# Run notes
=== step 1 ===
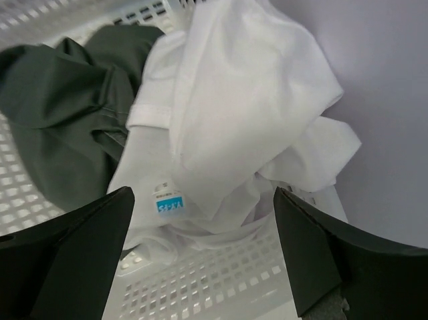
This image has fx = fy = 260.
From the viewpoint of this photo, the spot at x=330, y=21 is 196 mm away.
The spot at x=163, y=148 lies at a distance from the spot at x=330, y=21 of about 162 mm.
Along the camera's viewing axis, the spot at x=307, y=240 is 98 mm out.
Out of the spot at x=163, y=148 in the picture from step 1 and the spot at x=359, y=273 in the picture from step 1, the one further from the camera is the spot at x=163, y=148 in the picture from step 1.
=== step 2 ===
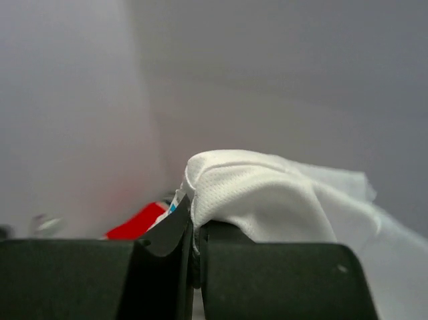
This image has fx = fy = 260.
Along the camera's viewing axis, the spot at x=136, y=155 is 1019 mm out.
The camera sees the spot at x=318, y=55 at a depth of 434 mm.
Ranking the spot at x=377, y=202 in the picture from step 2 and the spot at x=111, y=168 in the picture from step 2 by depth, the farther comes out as the spot at x=111, y=168 in the picture from step 2.
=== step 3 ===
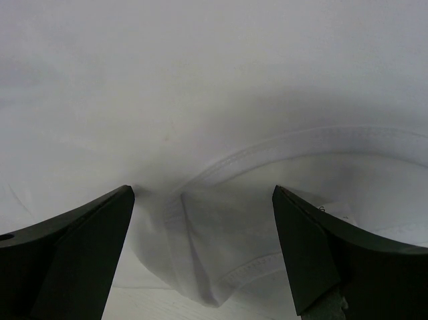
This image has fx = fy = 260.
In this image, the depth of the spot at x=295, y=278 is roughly 112 mm.
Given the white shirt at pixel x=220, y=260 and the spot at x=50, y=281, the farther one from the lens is the white shirt at pixel x=220, y=260.
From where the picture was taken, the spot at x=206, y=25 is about 135 mm away.
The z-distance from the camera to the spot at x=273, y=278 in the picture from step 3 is 166 mm.
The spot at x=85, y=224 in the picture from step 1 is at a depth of 93 mm.
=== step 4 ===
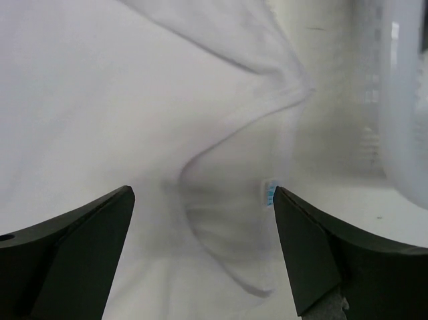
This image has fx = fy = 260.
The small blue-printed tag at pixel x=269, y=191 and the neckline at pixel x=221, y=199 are 40 mm apart.
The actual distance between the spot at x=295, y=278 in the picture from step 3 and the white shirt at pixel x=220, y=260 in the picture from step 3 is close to 71 mm.
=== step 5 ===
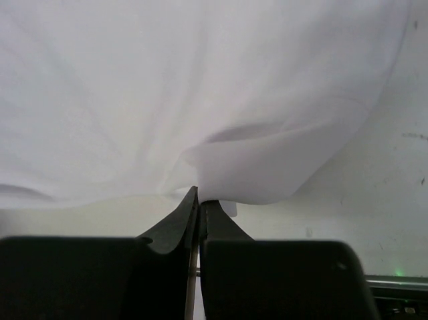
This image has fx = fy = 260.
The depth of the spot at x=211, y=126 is 203 mm.
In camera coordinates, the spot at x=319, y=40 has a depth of 151 mm.
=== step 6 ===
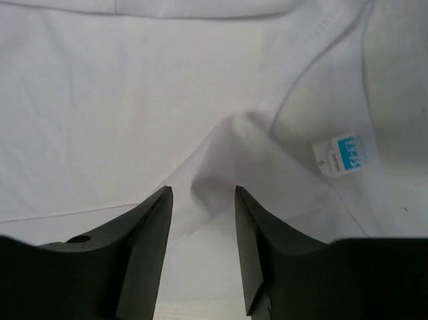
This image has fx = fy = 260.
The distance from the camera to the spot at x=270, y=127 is 183 mm.
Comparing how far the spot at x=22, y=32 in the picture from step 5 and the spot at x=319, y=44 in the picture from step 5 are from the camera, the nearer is the spot at x=319, y=44 in the picture from step 5.
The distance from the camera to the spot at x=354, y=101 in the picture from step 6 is 160 mm.
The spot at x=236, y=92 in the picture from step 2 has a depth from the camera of 600 mm.
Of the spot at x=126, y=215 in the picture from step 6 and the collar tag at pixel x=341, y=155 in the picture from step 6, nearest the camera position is the spot at x=126, y=215 in the picture from step 6.
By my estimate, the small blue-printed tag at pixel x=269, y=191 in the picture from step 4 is 220 mm from the camera.
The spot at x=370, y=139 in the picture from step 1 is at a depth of 197 mm.
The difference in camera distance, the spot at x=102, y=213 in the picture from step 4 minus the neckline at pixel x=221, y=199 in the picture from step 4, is -114 mm.
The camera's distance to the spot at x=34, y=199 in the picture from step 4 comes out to 224 mm.
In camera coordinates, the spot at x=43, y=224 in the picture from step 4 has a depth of 88 mm.
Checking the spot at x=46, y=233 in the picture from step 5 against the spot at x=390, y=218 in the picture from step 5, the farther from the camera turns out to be the spot at x=46, y=233 in the picture from step 5.
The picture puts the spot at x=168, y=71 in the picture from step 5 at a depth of 189 mm.
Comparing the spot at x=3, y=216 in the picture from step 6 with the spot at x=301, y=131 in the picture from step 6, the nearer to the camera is the spot at x=301, y=131 in the picture from step 6.
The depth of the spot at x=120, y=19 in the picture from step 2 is 812 mm.
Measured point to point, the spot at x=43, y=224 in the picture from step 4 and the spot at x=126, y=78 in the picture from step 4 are 144 mm apart.
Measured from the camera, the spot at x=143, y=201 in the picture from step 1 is 217 mm away.
